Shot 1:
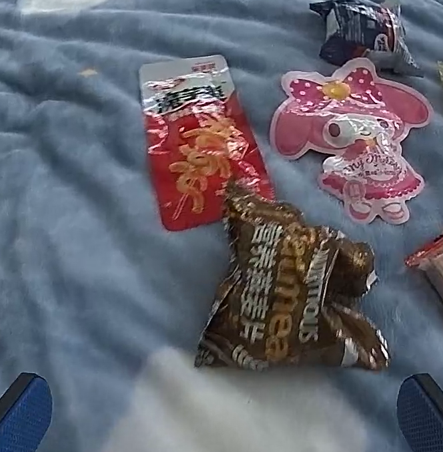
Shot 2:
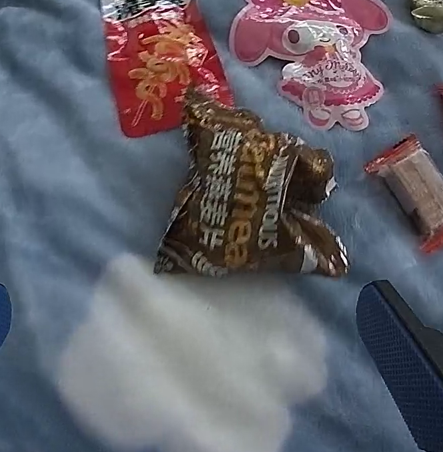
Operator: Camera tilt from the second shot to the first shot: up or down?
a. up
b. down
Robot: a
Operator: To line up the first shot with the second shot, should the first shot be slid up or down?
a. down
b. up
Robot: b
